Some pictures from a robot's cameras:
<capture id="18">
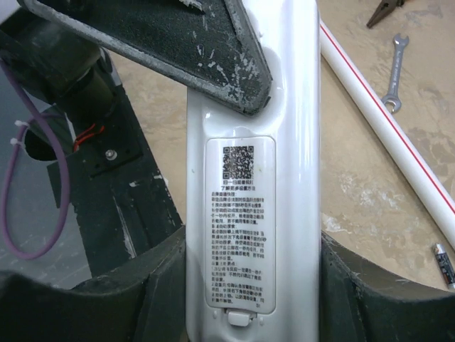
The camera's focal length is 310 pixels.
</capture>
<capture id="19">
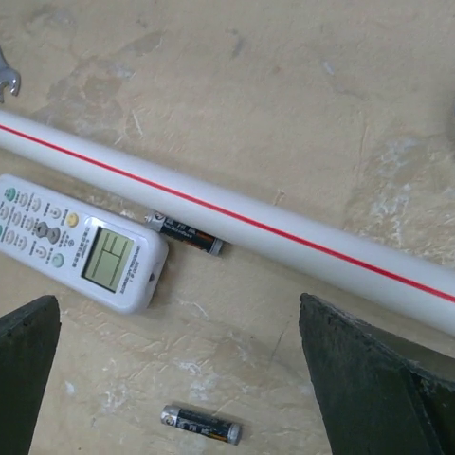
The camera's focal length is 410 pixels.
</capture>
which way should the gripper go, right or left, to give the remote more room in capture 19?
Right.
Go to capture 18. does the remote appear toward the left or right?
Right.
